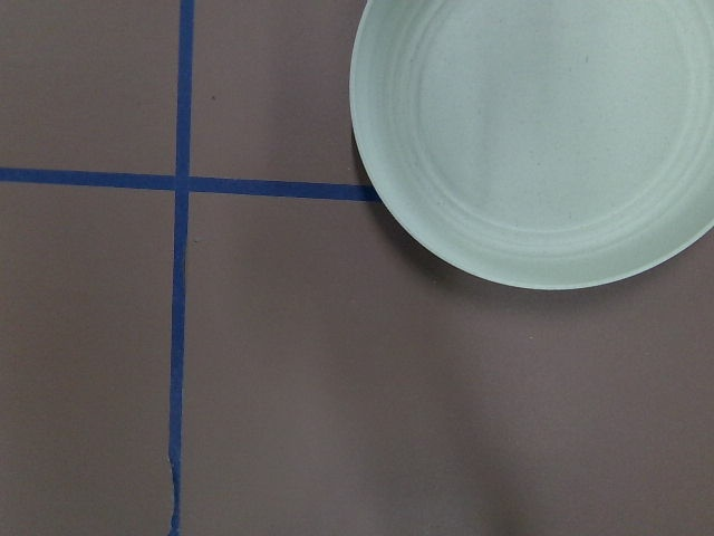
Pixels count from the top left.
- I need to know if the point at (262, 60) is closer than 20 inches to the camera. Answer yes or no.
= yes
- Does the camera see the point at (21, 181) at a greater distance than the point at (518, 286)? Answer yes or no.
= yes
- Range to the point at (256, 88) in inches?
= 13.4
